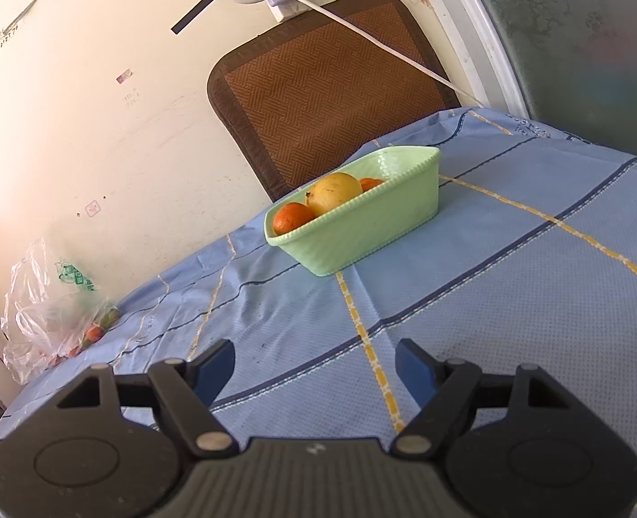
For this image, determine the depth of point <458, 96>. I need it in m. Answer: 0.539 m
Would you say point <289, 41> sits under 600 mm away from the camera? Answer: yes
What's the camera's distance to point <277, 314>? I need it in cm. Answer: 27.9 cm
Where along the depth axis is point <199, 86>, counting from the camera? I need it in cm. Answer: 50.2 cm
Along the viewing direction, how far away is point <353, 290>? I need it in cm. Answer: 25.6 cm
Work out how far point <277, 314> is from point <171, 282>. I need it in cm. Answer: 39.4 cm
